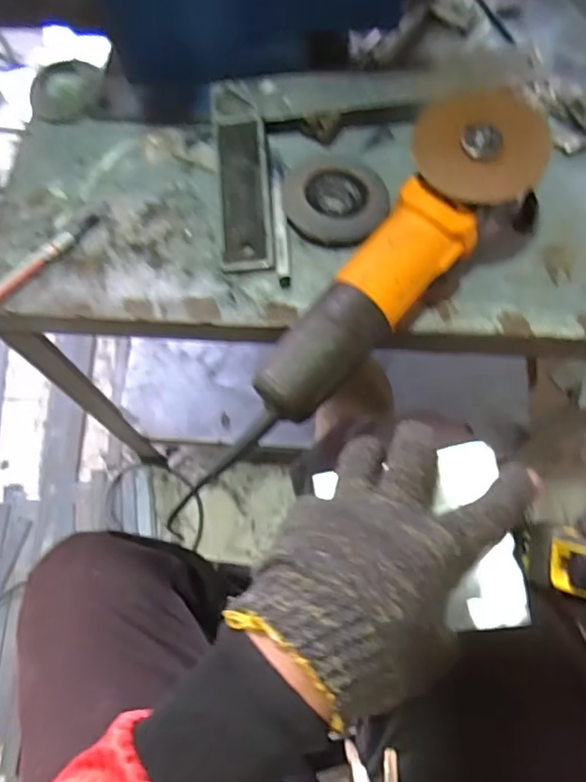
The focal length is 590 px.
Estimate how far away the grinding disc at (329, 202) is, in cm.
52.7
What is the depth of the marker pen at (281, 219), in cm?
52.4
